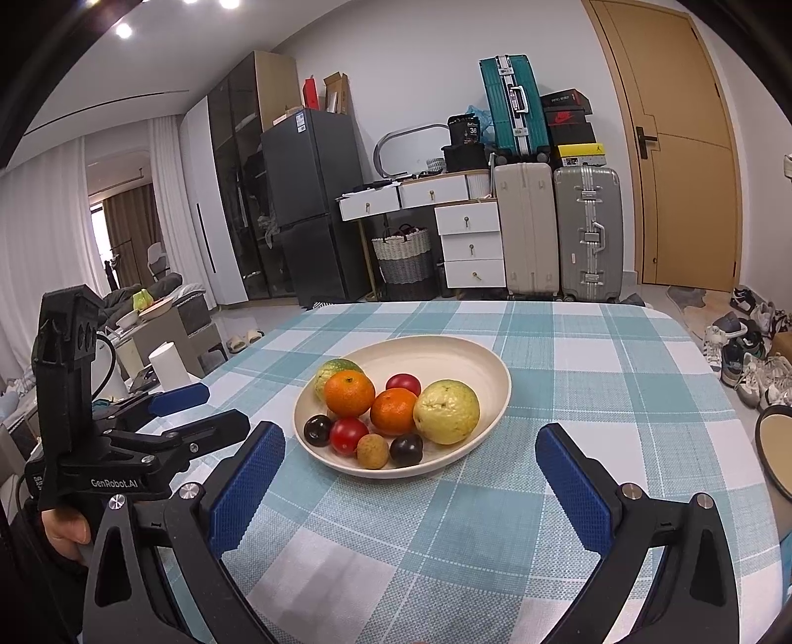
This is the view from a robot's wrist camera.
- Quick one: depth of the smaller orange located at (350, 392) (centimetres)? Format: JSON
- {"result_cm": 24.1}
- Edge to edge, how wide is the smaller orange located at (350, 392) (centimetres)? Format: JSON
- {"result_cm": 4.2}
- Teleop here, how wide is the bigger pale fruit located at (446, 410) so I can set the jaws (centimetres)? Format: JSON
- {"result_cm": 4.9}
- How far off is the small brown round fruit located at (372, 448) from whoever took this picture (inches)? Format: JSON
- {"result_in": 8.5}
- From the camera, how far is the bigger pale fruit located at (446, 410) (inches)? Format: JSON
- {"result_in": 8.5}
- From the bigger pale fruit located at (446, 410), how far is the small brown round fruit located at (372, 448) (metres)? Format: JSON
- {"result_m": 0.062}
